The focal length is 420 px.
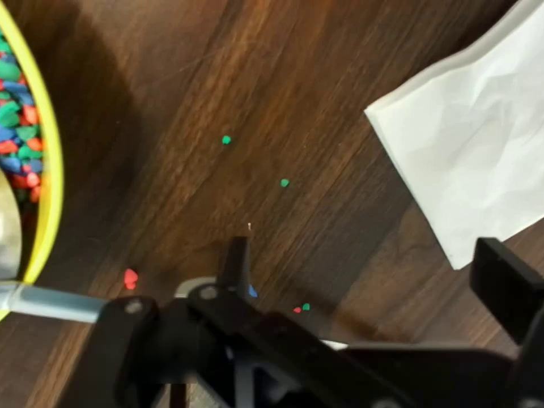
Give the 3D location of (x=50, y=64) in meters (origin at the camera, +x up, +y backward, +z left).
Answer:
(0.060, -0.180, 0.095)

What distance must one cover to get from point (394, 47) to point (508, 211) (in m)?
0.123

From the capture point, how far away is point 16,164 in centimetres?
15.3

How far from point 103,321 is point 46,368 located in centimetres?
18.3

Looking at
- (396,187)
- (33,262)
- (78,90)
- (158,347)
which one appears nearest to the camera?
(158,347)

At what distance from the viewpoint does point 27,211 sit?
158 mm

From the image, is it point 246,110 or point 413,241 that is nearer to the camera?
point 246,110

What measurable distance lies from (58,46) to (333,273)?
18.0cm

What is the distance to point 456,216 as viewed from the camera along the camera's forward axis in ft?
0.788

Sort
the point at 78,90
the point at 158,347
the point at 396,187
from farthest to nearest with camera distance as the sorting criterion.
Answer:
the point at 396,187, the point at 78,90, the point at 158,347

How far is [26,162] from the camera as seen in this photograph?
15.6cm

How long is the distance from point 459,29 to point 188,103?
0.134 metres

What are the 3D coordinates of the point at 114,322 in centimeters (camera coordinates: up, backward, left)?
(-2.9, -10.1, 3.8)

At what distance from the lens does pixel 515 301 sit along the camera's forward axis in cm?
12.9

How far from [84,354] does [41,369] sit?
19.2 cm

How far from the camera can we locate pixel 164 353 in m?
0.112

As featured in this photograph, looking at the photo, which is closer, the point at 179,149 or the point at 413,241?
the point at 179,149

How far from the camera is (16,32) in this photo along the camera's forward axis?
11.5cm

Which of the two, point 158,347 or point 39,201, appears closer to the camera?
point 158,347

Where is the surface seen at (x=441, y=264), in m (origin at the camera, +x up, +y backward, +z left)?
(-0.038, -0.256, -0.105)

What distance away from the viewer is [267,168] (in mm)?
214

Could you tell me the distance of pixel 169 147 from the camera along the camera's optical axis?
20.2 centimetres

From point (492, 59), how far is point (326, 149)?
9.0cm
